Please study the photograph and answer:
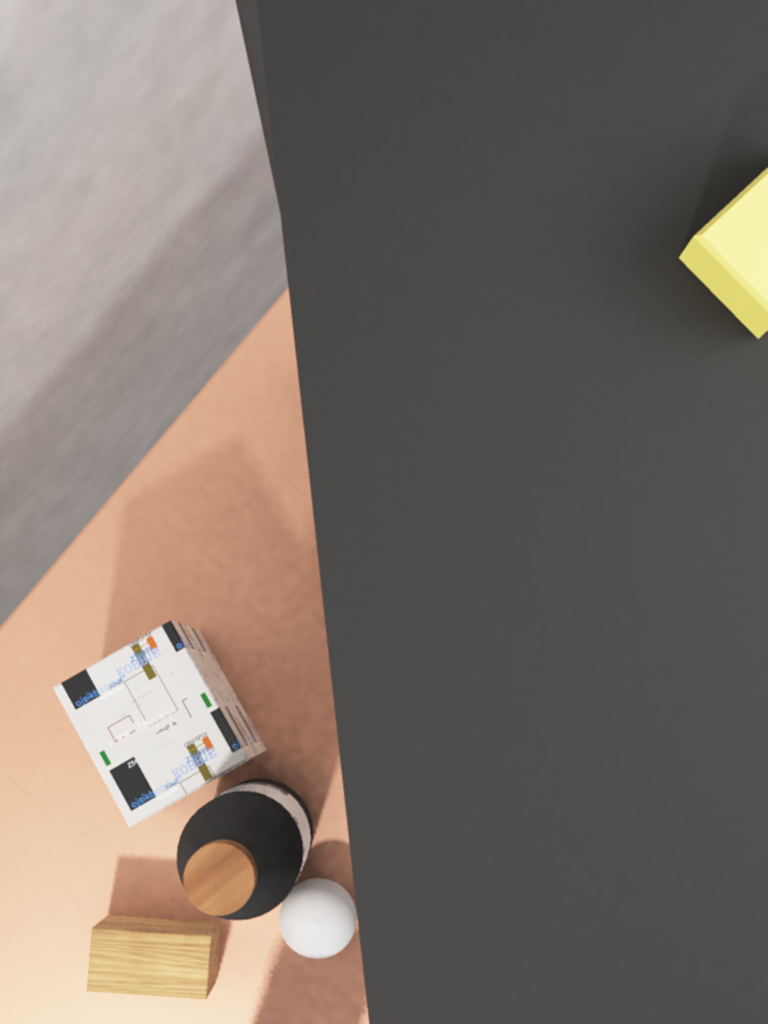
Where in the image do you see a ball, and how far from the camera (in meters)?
[317, 918], 0.848 meters

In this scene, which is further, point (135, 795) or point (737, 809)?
point (135, 795)

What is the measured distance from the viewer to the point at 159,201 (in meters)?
1.254

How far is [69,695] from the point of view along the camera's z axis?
78.0cm

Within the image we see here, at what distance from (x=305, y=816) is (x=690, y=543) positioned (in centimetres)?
53.8

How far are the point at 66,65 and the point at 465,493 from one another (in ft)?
2.236

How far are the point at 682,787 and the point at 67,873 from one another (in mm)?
617

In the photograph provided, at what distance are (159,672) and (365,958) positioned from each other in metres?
0.454

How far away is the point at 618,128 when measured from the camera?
362 millimetres

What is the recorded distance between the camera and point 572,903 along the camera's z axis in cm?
34.2

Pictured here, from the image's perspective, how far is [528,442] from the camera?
354mm

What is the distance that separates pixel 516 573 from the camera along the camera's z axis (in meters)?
0.350

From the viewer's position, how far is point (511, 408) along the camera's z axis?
0.354 metres

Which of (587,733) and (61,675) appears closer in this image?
(587,733)

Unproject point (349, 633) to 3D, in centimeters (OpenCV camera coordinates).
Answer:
(-0.8, 2.7, 34.9)

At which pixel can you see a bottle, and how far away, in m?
(245,849), 0.680 m

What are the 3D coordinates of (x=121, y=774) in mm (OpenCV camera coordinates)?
(-129, 129, 776)

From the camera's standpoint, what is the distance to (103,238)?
1.204m

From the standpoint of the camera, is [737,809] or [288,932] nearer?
[737,809]
